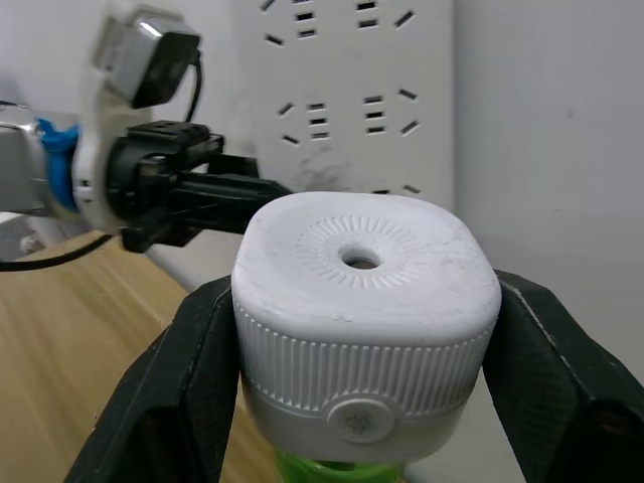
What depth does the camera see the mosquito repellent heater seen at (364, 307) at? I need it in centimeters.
It's about 7.1 centimeters away.
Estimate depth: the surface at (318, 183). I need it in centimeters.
The depth is 18.9 centimeters.
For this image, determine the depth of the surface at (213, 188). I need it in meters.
0.177 meters or so.
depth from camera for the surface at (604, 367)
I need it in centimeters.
The surface at (604, 367) sits about 6.2 centimeters away.
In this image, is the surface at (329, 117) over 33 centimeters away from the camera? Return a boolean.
false
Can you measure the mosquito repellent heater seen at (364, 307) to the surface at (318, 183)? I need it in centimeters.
approx 12.4 centimeters
